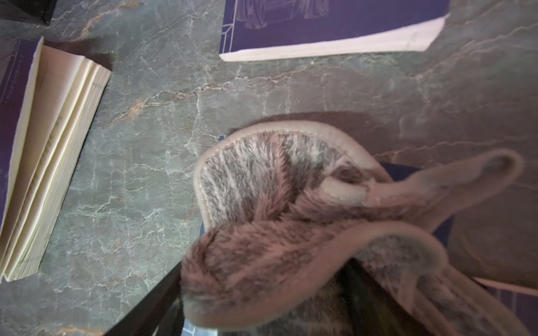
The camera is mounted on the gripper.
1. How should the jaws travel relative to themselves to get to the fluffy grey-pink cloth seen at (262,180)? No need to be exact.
0 centimeters to the left / 3 centimeters up / 4 centimeters forward
